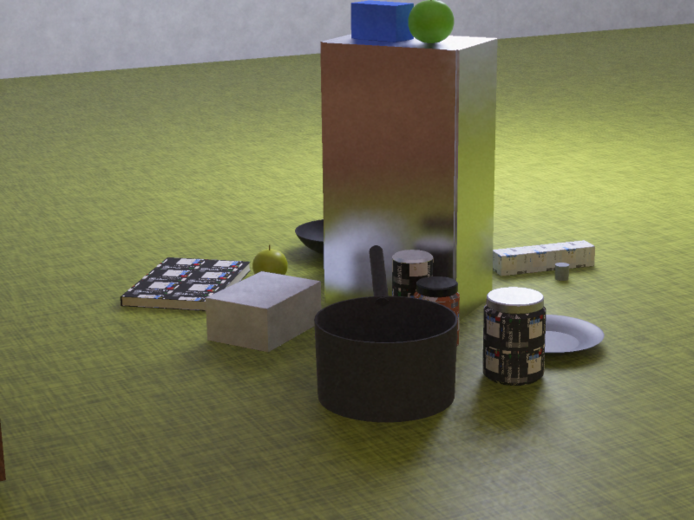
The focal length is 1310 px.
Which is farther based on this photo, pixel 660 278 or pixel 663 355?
pixel 660 278

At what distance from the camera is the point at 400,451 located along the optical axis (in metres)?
1.678

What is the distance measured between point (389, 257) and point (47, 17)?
298.5 cm

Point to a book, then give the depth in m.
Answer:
(184, 283), 2.312 m

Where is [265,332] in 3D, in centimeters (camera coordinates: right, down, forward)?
(-12.6, 11.2, 202.1)

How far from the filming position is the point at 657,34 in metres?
5.787

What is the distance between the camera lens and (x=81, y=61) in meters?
4.874

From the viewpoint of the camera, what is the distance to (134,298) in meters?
2.246

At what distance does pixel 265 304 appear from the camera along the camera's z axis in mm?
2026

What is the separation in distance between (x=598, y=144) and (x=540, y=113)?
468 millimetres

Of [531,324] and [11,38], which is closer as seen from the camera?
[531,324]

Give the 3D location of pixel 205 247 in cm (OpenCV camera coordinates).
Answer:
(-28.1, -2.5, 259.8)

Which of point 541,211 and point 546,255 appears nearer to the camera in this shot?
point 546,255

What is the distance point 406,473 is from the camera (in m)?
1.618

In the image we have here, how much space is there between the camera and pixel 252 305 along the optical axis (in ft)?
6.637

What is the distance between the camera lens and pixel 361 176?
2.157m

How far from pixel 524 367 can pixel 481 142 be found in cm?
44.0

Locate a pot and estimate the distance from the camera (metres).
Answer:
(385,367), 1.743 metres

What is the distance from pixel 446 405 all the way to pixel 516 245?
833 mm
